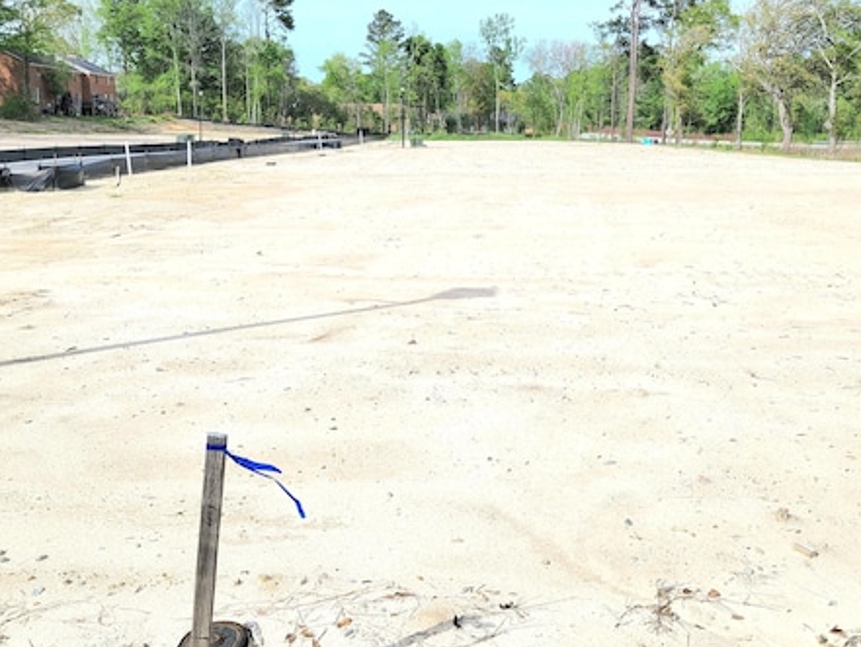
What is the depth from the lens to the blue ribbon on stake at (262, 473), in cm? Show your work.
Edge pixels: (221, 446), (307, 515)
True size across the view ~ 27.4 cm
Apparent size = sqrt((307 - 221)**2 + (515 - 446)**2) = 110 px
Focal length ~ 700 px
Depth = focal length * true size / apparent size = 700 * 27.4 / 110 = 174.4 cm
